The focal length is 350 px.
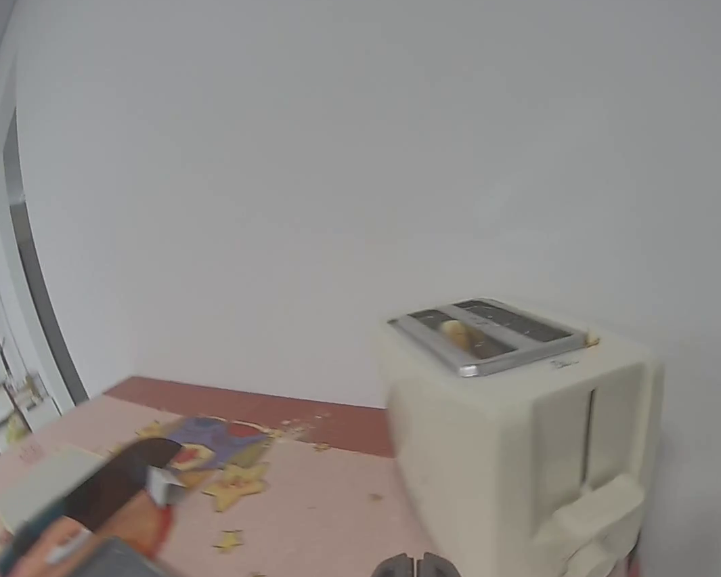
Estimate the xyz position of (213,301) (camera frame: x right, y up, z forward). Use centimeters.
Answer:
(-25.7, -1.6, 60.6)

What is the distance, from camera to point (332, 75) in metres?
0.384

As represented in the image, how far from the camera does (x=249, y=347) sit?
0.580 m

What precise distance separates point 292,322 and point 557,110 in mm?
409

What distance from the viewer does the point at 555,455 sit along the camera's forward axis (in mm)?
126

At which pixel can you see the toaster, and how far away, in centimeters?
(516, 447), 12.1 centimeters

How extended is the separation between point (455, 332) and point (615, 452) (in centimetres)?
12.9

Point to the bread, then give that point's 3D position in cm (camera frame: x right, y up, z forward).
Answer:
(455, 334), at (6.6, -3.1, 23.6)

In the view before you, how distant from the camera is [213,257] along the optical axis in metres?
0.575

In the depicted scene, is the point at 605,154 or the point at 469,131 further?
the point at 469,131

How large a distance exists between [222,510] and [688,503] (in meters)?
0.528

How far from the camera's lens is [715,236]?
0.208 m

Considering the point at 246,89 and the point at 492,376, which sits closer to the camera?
the point at 492,376

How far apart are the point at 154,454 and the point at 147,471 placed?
2.3cm

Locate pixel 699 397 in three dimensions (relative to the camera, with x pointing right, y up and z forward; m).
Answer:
(0.324, -0.085, 0.228)

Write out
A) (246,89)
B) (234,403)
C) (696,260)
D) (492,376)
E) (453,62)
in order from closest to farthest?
(492,376)
(696,260)
(453,62)
(246,89)
(234,403)

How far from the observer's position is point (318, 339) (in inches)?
19.16

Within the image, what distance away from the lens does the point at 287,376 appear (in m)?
0.546

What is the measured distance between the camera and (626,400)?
134mm
